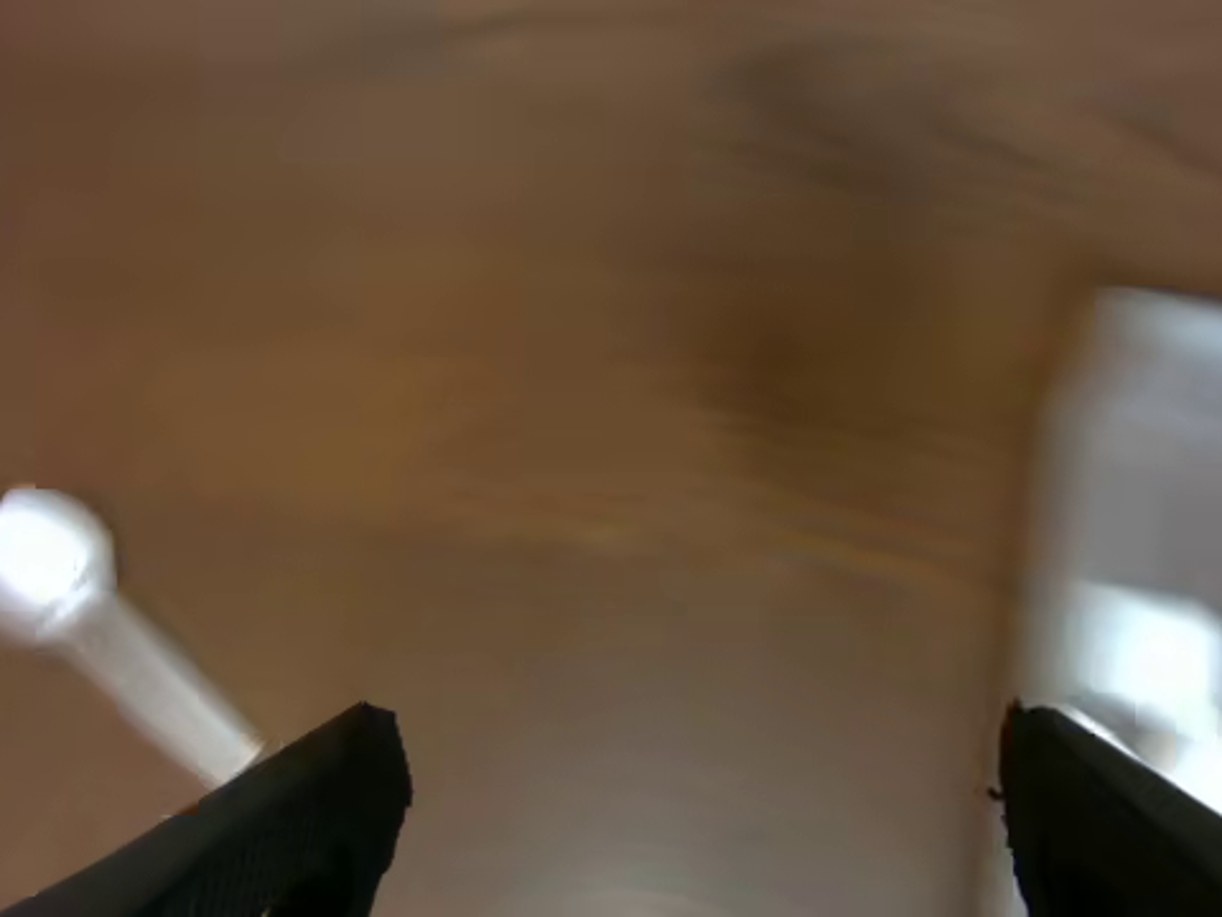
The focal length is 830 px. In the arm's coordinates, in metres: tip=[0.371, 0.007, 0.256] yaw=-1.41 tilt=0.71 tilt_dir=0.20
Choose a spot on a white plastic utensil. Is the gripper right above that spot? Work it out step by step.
White plastic utensil: pixel (34, 564)
Where the gripper would land: (712, 697)
Error right in the image ≈ -0.311 m
Error up in the image ≈ 0.055 m
Image right, in the arm's axes = (cos(yaw), sin(yaw)) = (cos(-1.41), sin(-1.41)) = (0.160, -0.987)
Image up, in the arm's axes = (-sin(yaw), cos(yaw)) = (0.987, 0.160)
Move = error right * image right + error up * image up = -0.311 * (0.160, -0.987) + 0.055 * (0.987, 0.160) = (0.005, 0.316) m
Goal = tip + move = (0.371, 0.007) + (0.005, 0.316) = (0.376, 0.323) m
Length of the move = sqrt(0.005^2 + 0.316^2) = 0.316 m
Lined up (within 0.02 m)? 0.316 >= 0.02, so no
